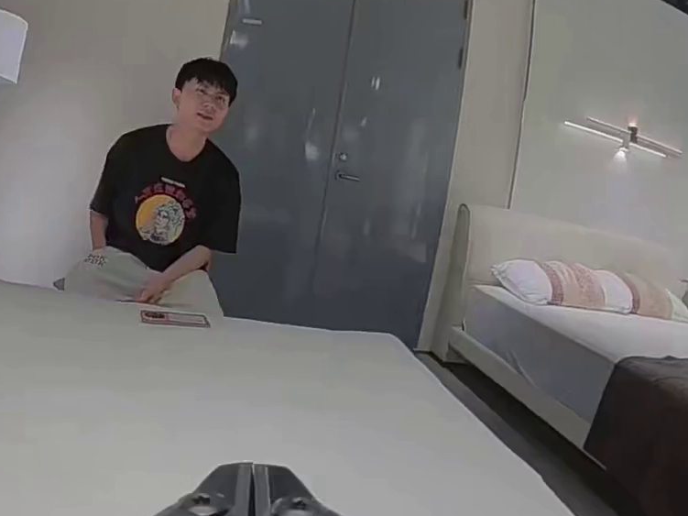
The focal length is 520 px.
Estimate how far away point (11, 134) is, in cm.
264.9
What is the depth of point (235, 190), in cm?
176.1
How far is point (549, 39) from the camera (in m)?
2.903
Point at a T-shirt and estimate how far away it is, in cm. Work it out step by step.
Location: (160, 203)
Edge pixels: (101, 177), (238, 224)
Apparent span = √((238 - 101)² + (224 - 177)²) = 145 px
Physical span ≈ 48.6 cm
Distance from the camera = focal length · physical span / apparent span = 520 · 48.6 / 145 = 174.3 cm
